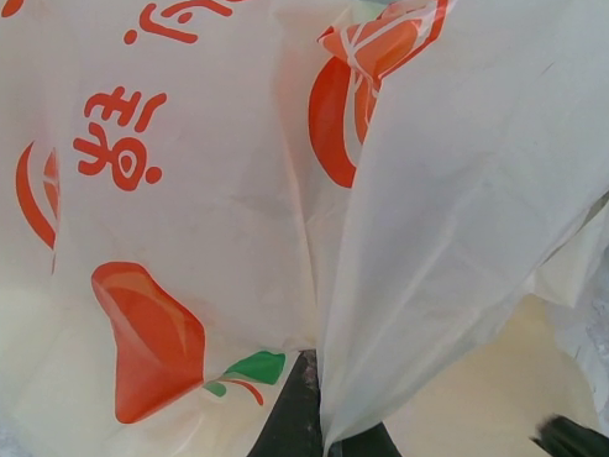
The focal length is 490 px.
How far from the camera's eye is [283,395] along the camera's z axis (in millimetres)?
75

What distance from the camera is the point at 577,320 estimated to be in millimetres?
266

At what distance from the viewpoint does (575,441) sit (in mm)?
119

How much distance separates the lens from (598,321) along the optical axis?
0.874 ft

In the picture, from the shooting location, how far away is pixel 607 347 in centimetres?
26.7

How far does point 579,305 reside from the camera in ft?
0.873

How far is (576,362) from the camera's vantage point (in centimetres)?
26.7

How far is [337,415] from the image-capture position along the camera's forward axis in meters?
0.068
